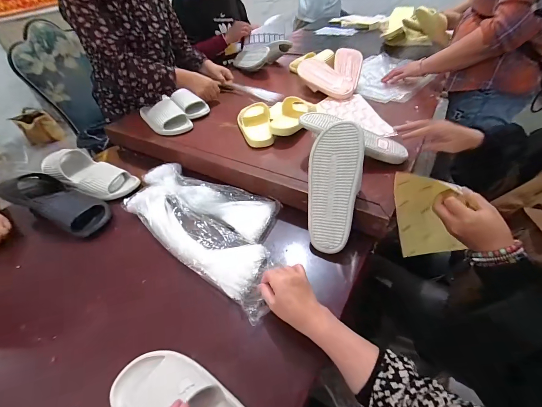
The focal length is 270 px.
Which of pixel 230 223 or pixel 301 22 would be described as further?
pixel 301 22

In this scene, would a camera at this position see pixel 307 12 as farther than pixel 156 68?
Yes

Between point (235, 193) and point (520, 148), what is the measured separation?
2.098 ft

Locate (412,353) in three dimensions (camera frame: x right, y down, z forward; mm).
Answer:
(378, 398, 707)

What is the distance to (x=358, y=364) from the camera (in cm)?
39.1

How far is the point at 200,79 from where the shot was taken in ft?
3.147

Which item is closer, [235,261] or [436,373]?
[235,261]

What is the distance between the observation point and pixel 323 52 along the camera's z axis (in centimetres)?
108.2

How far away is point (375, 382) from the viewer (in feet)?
1.199

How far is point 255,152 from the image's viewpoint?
783 mm

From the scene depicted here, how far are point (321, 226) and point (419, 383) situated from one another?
0.302m

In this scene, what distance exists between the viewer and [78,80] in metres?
1.631

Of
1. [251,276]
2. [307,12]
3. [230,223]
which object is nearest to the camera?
[251,276]

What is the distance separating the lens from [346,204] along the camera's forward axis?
55.0 centimetres

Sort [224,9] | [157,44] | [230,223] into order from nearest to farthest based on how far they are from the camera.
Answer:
[230,223]
[157,44]
[224,9]

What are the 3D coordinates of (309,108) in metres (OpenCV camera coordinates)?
(0.118, -0.289, 0.809)

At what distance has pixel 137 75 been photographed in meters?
0.926

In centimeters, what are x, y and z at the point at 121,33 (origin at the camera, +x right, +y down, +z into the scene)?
(-50.6, -57.6, 90.2)

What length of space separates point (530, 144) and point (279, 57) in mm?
1109

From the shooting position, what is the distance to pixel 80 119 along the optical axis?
1694 millimetres

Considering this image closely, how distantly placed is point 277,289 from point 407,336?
0.507m

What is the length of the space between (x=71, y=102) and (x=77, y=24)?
995mm

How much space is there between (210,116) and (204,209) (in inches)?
16.89
